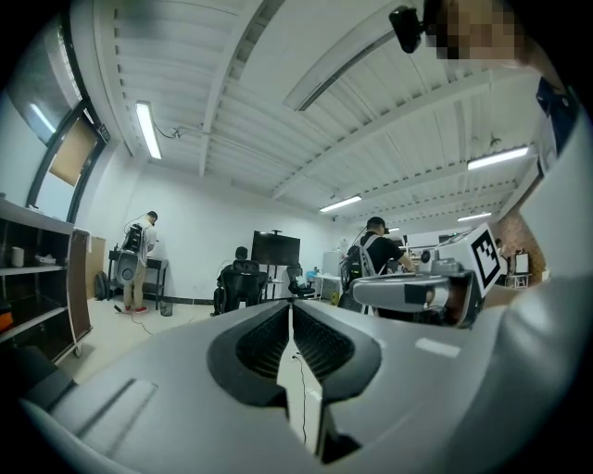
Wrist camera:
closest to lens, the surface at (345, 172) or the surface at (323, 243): The surface at (345, 172)
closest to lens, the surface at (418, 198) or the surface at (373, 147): The surface at (373, 147)
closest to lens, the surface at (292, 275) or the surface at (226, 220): The surface at (226, 220)
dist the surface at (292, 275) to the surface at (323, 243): 1.70 m
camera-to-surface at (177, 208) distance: 2.37 m
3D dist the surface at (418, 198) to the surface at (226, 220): 4.89 m
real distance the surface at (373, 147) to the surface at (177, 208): 3.77 m
